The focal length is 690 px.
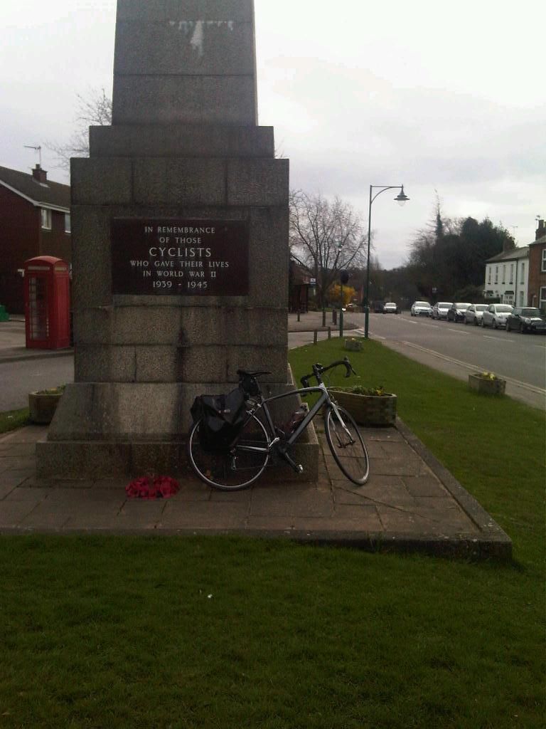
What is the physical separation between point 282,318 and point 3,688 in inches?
157

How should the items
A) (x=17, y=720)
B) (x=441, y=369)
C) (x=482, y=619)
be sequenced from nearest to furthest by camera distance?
(x=17, y=720)
(x=482, y=619)
(x=441, y=369)

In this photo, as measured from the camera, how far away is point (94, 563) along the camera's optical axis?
4137mm

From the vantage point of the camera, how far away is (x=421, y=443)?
7.63m

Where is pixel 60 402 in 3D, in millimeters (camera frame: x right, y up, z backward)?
(-1897, -339, -6133)

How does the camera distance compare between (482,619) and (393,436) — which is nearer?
(482,619)

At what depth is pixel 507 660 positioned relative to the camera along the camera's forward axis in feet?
10.7

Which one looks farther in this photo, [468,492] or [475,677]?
[468,492]

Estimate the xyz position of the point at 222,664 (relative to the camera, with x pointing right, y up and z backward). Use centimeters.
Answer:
(-22, -134, -309)

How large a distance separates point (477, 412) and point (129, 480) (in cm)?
706

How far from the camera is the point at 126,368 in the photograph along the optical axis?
6.17 meters

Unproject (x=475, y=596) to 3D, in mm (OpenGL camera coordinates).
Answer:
(1158, -1329, -3939)

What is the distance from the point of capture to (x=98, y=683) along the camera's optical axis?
2.89 meters

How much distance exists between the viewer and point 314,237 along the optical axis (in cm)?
5506

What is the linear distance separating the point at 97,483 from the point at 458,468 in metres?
3.68

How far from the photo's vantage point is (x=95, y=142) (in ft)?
20.4

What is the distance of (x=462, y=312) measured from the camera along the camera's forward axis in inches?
2188

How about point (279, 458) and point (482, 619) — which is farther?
point (279, 458)

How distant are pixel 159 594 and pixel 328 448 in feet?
12.9

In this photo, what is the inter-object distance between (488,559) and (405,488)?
1.39 m

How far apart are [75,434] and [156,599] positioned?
2.66 metres

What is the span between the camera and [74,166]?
6121 mm

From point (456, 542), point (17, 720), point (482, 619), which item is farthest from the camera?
point (456, 542)
